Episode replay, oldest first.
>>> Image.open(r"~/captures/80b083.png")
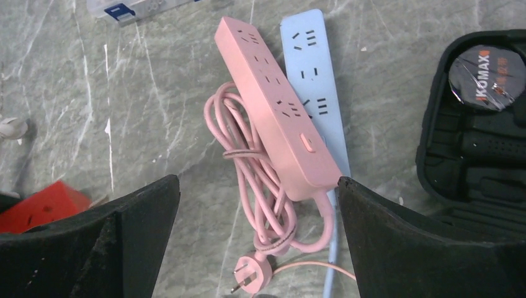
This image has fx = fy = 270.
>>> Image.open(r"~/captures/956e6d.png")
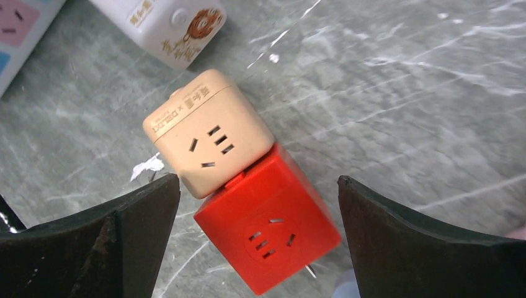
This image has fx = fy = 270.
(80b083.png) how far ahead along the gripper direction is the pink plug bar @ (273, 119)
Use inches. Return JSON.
{"result_in": 2.9}
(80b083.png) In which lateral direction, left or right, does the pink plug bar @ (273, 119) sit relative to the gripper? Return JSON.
{"result": "right"}
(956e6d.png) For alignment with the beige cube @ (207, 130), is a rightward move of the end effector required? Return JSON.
{"result": false}
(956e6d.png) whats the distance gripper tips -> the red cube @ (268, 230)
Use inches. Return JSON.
{"result_in": 1.1}
